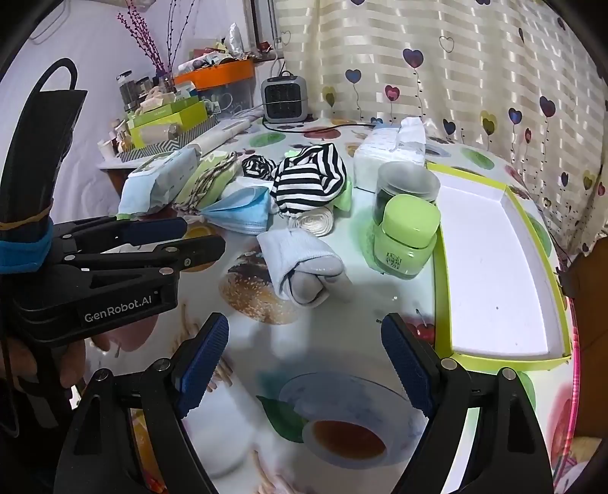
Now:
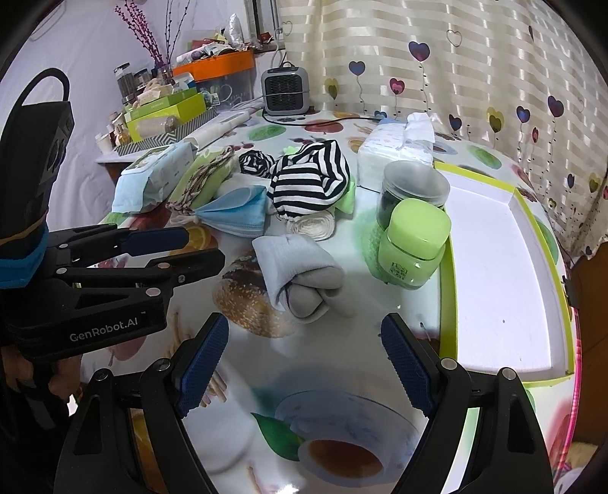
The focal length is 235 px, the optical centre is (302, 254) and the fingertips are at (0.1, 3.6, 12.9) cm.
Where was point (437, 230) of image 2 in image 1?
[428, 221]
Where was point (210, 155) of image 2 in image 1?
[215, 160]
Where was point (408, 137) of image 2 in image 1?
[401, 140]
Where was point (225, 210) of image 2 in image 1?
[230, 209]
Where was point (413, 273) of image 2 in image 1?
[407, 262]
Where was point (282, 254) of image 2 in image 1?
[285, 244]
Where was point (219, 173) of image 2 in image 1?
[223, 176]
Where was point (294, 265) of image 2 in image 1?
[296, 254]
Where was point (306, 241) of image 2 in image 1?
[307, 234]
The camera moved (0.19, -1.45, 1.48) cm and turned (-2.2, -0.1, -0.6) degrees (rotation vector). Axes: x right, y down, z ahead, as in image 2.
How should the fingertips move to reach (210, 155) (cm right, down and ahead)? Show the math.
Same point in image 1: (215, 160)
Lens distortion: too large to triangulate
Estimated depth ≈ 28.1 cm
Right of the camera ≈ -12.5 cm
Down from the camera ≈ -13.5 cm
Offset = (right, down, depth) − fingertips = (-12.5, -13.5, 28.1) − (0.1, 3.6, 12.9) = (-12.6, -17.1, 15.2) cm
Between the fingers? no
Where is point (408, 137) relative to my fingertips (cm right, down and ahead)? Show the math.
Same point in image 1: (401, 140)
Lens distortion: too large to triangulate
Estimated depth ≈ 21.8 cm
Right of the camera ≈ 11.8 cm
Down from the camera ≈ -13.1 cm
Offset = (right, down, depth) − fingertips = (11.8, -13.1, 21.8) − (0.1, 3.6, 12.9) = (11.7, -16.7, 8.9) cm
Between the fingers? no
